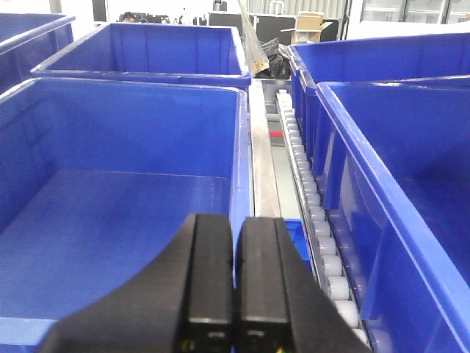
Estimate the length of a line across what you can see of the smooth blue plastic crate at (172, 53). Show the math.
True size ~ 35.6 cm
Edge pixels: (66, 48), (244, 58)
Size in pixels = sqrt((244 - 66)**2 + (58 - 48)**2) = 178 px
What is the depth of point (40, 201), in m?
0.55
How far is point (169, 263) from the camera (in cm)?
8.9
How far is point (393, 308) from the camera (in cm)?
32.3
